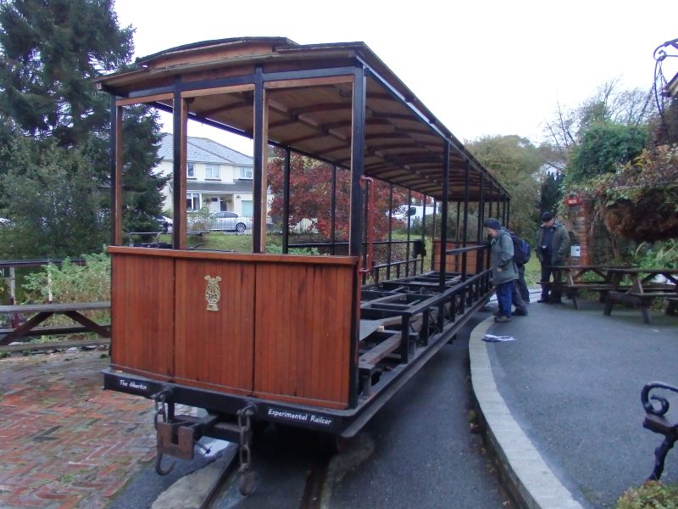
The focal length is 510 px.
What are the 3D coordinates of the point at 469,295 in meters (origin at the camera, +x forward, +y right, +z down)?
(7.89, 2.00, 0.63)

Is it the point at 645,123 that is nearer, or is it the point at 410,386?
the point at 410,386

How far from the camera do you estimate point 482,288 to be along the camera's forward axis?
938cm

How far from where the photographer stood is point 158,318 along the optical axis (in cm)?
375

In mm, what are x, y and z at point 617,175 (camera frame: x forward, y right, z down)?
(8852, 4796, -1365)

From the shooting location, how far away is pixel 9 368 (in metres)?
6.73

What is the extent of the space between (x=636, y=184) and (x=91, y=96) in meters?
16.5

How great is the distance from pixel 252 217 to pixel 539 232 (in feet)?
28.6

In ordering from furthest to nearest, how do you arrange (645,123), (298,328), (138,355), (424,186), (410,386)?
(645,123)
(424,186)
(410,386)
(138,355)
(298,328)

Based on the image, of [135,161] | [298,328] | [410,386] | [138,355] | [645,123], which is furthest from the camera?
[135,161]

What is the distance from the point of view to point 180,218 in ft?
12.5

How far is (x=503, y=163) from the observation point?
90.9ft

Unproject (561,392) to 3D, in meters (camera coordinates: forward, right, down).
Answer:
(4.71, 2.04, 1.26)

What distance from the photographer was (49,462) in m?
3.92

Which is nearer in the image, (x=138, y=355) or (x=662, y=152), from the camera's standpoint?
(x=138, y=355)

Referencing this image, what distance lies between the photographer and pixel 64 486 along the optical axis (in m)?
3.58

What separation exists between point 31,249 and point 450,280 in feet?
36.3

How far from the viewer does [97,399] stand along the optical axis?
544cm

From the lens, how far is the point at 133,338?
390cm

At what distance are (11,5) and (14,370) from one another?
1618 cm

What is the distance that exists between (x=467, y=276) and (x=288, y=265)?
583 centimetres

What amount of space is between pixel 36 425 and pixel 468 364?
186 inches

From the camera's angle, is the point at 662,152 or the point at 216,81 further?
the point at 662,152
